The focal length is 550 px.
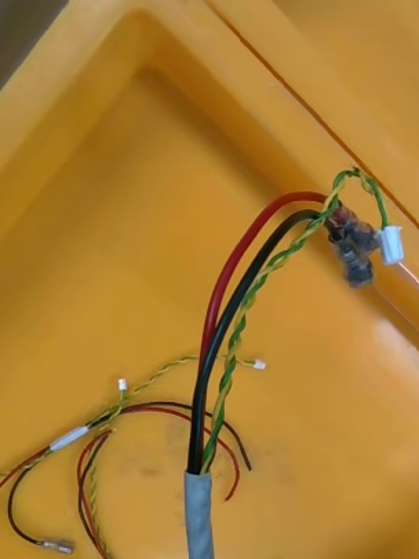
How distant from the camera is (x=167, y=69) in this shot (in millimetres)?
253

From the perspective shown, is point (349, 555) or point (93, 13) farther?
point (349, 555)

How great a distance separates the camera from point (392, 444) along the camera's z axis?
29.6cm

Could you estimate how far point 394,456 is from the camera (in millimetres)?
298

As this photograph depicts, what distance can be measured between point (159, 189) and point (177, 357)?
3.35 inches

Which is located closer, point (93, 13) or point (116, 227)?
point (93, 13)

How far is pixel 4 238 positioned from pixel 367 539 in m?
0.262

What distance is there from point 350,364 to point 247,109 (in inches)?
5.88

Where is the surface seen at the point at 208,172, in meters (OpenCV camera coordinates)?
(0.000, -0.050, 0.267)

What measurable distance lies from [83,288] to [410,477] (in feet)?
0.688

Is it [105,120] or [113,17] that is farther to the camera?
[105,120]

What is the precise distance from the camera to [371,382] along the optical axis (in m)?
0.289

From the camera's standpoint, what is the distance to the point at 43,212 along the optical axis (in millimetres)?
267

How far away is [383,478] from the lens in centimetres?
30.0

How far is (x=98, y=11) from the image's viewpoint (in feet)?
0.632

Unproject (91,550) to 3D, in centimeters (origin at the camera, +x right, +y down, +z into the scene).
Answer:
(-6.8, 15.7, 29.9)

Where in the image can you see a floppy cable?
[232,339]

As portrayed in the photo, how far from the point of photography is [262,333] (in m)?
0.282
